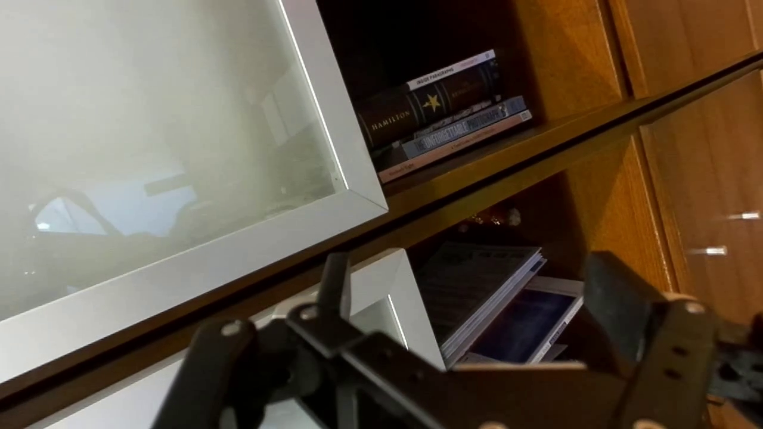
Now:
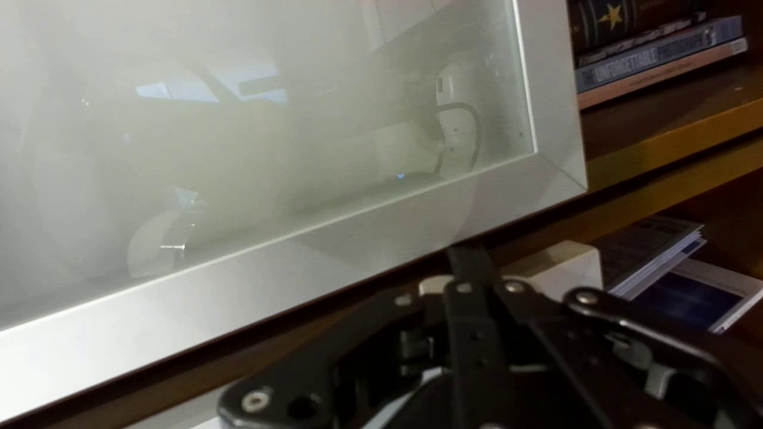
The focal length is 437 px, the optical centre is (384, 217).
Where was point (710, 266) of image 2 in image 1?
[552, 278]
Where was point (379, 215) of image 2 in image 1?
[245, 235]
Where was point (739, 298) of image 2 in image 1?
[573, 298]
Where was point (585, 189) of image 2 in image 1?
[387, 210]
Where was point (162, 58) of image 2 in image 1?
[92, 152]
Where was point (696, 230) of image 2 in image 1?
[537, 252]
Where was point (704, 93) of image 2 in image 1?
[492, 148]
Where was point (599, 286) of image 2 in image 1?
[411, 272]
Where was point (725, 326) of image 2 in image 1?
[566, 321]
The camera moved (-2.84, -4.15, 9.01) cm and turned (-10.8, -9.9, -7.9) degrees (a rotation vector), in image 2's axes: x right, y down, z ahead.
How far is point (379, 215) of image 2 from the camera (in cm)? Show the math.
In image 1: (245, 235)
Lens distortion: small
With the camera's turn undone = (245, 235) rotated by (10.8, 9.9, 7.9) degrees = (328, 139)
Shift in y = 139 − 215 = -76 px
Pixels from centre = 139 − 217 = -78 px
Depth = (focal length × move down − pixels from centre × move ahead) ÷ shift = (437 × (-4.15) − (-78) × 9.01) ÷ (-76) = (-1813.55 − (-702.78)) ÷ (-76) = -1110.77 ÷ (-76) = 14.6 cm
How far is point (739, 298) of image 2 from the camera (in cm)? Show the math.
In image 1: (573, 298)
Lens distortion: small
With the camera's turn undone = (573, 298) rotated by (10.8, 9.9, 7.9) degrees = (656, 251)
Shift in x = 656 − 739 = -83 px
Pixels from centre = 656 − 384 = 272 px
Depth = (focal length × move right − pixels from centre × move ahead) ÷ shift = (437 × (-2.84) − 272 × 9.01) ÷ (-83) = (-1241.08 − 2450.72) ÷ (-83) = -3691.8 ÷ (-83) = 44.5 cm
